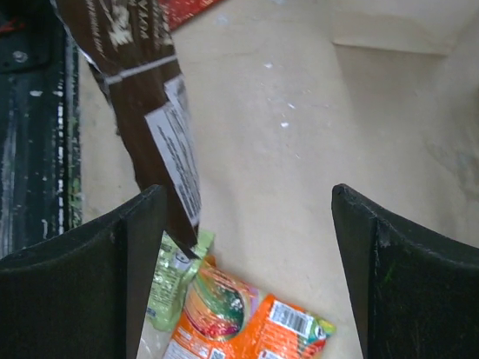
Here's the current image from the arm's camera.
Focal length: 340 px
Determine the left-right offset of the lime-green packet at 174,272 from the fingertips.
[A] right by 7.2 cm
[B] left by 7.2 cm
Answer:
[B]
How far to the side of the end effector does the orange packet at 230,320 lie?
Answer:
Left by 1.6 cm
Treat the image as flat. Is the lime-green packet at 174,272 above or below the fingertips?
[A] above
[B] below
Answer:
[B]
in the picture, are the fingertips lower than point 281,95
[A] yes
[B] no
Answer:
[A]
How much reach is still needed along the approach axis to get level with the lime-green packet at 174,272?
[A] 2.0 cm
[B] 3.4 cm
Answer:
[B]
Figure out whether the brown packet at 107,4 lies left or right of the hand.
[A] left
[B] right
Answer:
[A]
